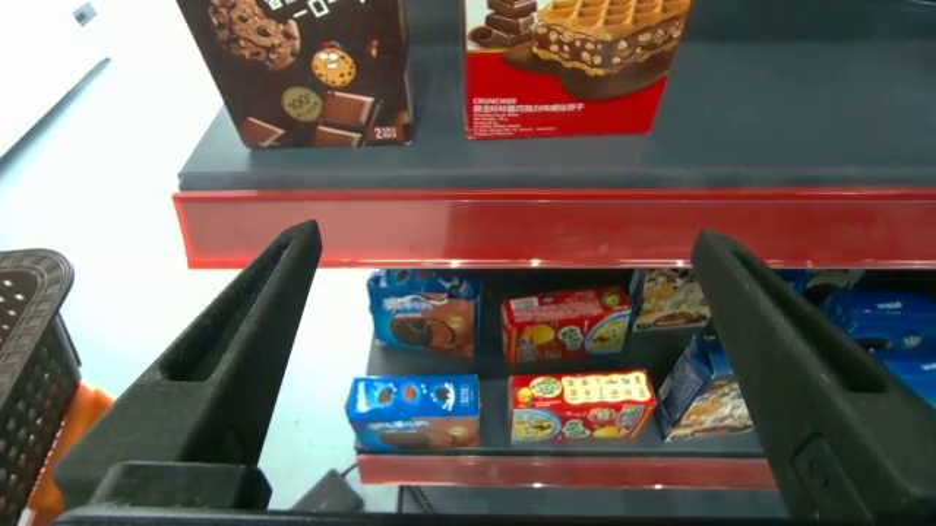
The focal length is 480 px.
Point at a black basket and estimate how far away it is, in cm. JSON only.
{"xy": [29, 364], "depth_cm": 24.2}
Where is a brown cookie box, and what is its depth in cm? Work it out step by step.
Position in the image: (300, 66)
Endpoints: (211, 74), (407, 74)
Apparent size = 407 - 211 = 196 px
Physical size: about 8.8 cm
Depth = focal length * physical size / apparent size = 480 * 8.8 / 196 = 21.6 cm
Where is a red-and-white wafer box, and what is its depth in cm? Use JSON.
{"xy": [569, 66], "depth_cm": 21.5}
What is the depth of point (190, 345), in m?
0.09
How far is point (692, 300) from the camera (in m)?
0.58
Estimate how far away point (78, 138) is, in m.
1.96
